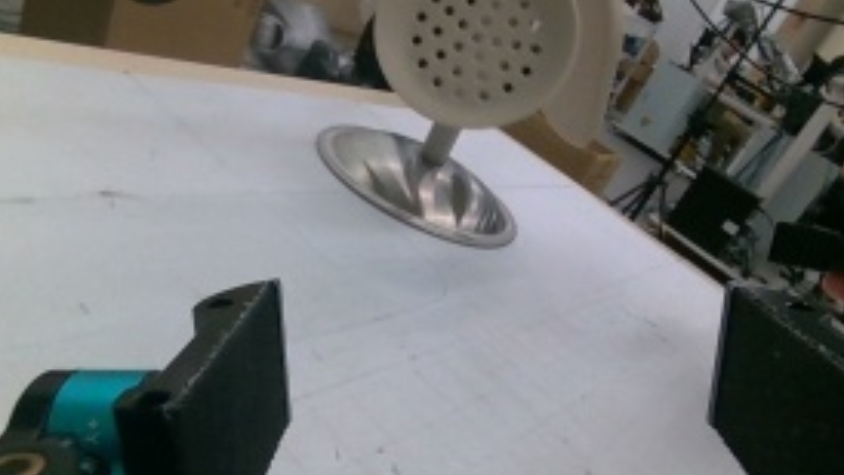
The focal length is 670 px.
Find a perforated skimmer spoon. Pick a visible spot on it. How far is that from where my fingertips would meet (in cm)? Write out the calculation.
Where the fingertips would meet: at (494, 340), depth ≈ 11.4 cm
Perforated skimmer spoon: at (475, 23), depth ≈ 35.9 cm
Forward = object depth - fingertip depth = 35.9 - 11.4 = 24.5 cm
Right of the fingertips ≈ 1.1 cm
Down from the fingertips ≈ -15.4 cm
Distance = sqrt(forward^2 + right^2 + down^2) = sqrt(24.5^2 + 1.1^2 + (-15.4)^2) = 29.0 cm
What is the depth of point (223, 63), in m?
1.947
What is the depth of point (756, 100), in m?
3.537
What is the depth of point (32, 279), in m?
0.220
